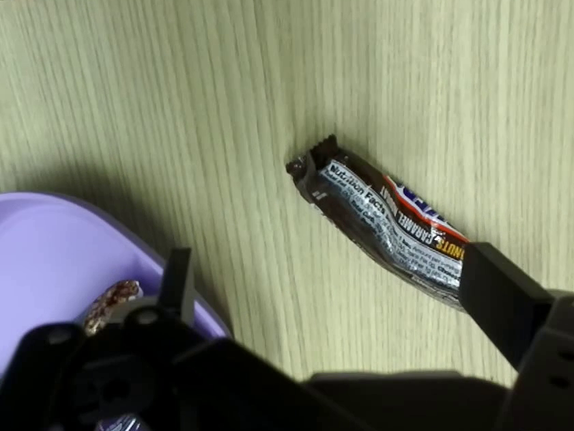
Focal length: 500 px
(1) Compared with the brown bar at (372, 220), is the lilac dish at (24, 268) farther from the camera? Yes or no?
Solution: yes
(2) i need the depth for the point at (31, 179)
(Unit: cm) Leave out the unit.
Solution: 24.9
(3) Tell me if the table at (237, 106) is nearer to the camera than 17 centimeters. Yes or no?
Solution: no
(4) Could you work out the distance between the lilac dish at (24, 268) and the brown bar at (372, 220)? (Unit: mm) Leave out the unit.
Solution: 190
